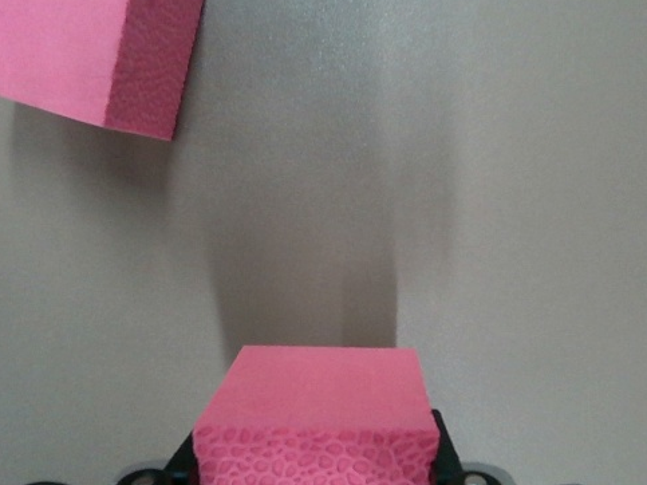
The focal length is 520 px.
Looking at pixel (639, 227) and the red block at (314, 465), the camera sits closer to the red block at (314, 465).
Comparing pixel (370, 359) with pixel (303, 173), the object at greater depth is pixel (303, 173).
Ranking pixel (169, 198) and pixel (272, 468) by depth, the farther comes out as pixel (169, 198).
